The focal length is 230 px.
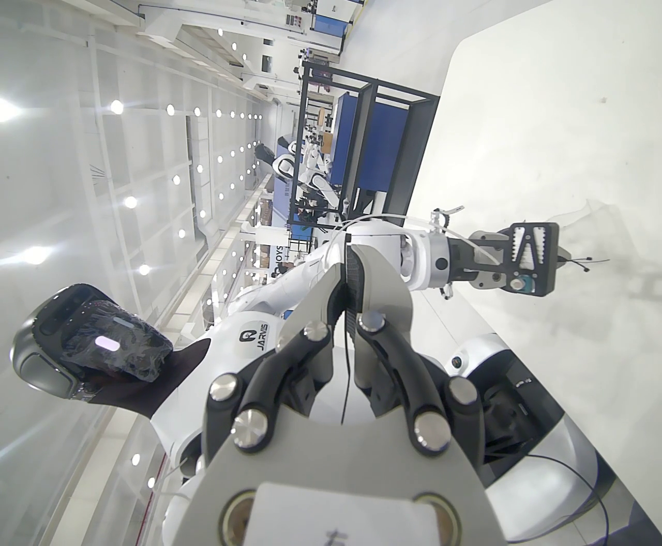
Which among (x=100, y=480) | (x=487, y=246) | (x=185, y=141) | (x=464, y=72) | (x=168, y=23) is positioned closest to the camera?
(x=487, y=246)

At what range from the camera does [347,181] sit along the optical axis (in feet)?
5.48

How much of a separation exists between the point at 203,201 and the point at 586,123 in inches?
224.30

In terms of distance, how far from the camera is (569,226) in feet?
1.18

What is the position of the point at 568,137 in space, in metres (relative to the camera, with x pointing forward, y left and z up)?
(0.378, -0.356, 0.192)

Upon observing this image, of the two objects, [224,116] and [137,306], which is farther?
[224,116]

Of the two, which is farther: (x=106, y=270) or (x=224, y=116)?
(x=224, y=116)

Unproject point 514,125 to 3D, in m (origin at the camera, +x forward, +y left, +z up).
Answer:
(0.478, -0.339, 0.268)

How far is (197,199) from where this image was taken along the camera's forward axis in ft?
15.40

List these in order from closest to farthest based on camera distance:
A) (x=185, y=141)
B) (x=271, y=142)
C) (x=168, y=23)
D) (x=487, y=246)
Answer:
(x=487, y=246)
(x=168, y=23)
(x=185, y=141)
(x=271, y=142)

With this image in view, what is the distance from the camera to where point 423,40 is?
2204mm

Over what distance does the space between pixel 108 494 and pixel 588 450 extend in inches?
185.15

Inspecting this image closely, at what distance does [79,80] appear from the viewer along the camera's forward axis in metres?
2.47

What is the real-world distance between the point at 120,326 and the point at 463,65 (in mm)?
1030

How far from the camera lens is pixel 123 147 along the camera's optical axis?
3.10 meters

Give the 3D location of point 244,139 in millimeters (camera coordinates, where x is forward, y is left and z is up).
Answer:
(5434, 2492, 2724)

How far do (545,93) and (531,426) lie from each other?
3.061 feet

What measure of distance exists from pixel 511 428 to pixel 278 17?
19.100 ft

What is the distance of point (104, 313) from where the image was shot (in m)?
0.44

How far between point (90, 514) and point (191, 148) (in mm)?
5252

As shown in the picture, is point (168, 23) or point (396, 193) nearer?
point (396, 193)

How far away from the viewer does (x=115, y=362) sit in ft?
1.37

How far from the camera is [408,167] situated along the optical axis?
148.0 centimetres
